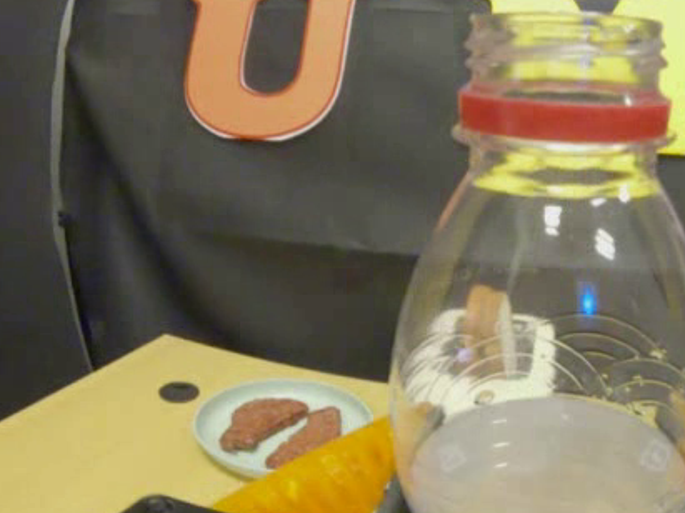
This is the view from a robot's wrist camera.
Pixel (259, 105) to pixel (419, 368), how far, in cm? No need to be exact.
Somewhere around 81cm.
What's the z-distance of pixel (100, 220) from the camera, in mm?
1013mm, roughly.
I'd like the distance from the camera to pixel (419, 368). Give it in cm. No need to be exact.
Roughly 9cm from the viewpoint.
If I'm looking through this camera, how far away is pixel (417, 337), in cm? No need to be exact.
Pixel (417, 337) sits about 9cm away.
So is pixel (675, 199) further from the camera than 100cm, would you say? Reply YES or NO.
NO
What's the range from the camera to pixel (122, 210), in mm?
I'd estimate 988mm.
